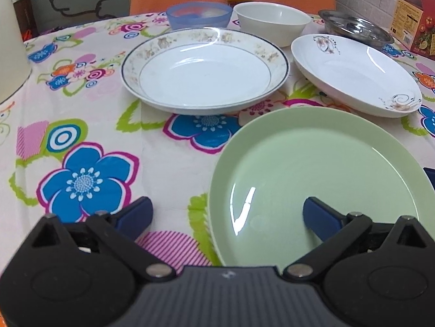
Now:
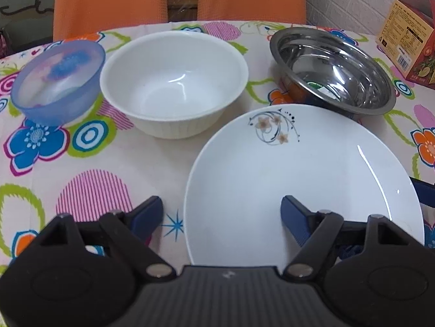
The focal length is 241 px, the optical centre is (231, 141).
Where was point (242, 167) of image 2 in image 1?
[312, 57]
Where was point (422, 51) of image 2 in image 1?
[418, 28]
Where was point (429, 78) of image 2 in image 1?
[429, 50]
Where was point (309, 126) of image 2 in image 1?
[344, 47]
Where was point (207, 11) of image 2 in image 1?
hidden
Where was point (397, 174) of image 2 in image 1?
[397, 68]
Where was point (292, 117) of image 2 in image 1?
[334, 42]
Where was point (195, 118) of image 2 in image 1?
[291, 26]
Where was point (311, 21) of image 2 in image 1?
hidden
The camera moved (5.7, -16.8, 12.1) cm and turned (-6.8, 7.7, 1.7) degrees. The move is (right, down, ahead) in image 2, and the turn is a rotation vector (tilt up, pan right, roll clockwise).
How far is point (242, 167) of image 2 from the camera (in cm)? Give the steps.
Same point in image 1: (312, 57)
Lens distortion: too large to triangulate
Depth ≈ 17.1 cm
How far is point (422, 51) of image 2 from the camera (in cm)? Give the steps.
Same point in image 1: (418, 28)
Lens distortion: too large to triangulate
Depth ≈ 27.1 cm
